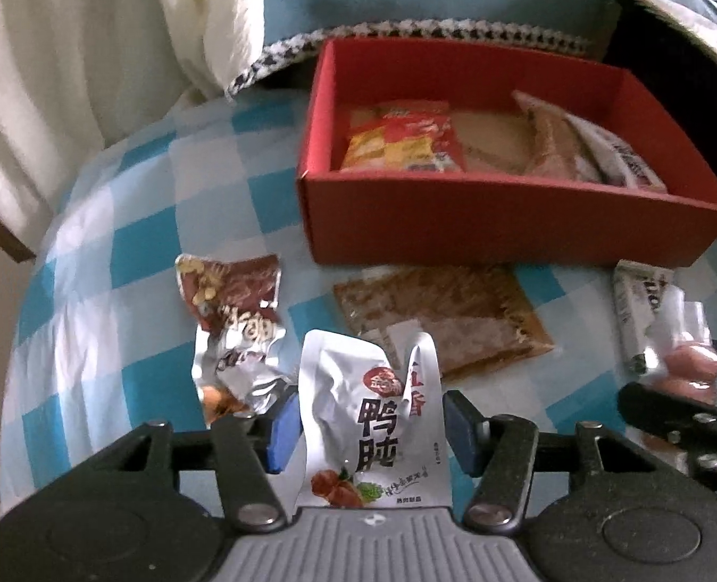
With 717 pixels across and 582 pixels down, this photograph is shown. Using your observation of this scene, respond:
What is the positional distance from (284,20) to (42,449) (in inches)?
13.90

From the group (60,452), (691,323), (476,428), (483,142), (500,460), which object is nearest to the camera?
(500,460)

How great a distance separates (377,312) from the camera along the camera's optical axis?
214 millimetres

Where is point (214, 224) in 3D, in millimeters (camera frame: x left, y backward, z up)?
(97, -253, 45)

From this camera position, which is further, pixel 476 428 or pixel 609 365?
pixel 609 365

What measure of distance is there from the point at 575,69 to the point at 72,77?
17.38 inches

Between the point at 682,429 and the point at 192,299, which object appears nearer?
the point at 682,429

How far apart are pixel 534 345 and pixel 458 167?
134 millimetres

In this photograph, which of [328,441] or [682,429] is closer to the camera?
[682,429]

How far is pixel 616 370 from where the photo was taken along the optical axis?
0.665 feet

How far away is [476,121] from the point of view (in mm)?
309

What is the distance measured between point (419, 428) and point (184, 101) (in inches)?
13.33

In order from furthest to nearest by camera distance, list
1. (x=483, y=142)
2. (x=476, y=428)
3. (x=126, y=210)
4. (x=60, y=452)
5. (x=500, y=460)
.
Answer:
(x=483, y=142), (x=126, y=210), (x=60, y=452), (x=476, y=428), (x=500, y=460)

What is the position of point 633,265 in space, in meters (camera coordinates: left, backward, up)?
(-0.187, -0.223, 0.019)

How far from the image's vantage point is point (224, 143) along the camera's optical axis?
0.959 feet

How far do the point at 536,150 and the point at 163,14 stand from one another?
305mm

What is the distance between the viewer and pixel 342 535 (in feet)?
0.178

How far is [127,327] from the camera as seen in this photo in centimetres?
21.5

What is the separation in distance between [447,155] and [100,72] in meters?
0.301

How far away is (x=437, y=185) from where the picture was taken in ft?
0.587

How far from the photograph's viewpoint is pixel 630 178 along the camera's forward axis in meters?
0.228

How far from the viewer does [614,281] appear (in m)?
0.230

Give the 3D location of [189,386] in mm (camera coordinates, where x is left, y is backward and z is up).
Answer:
(92, -197, -51)
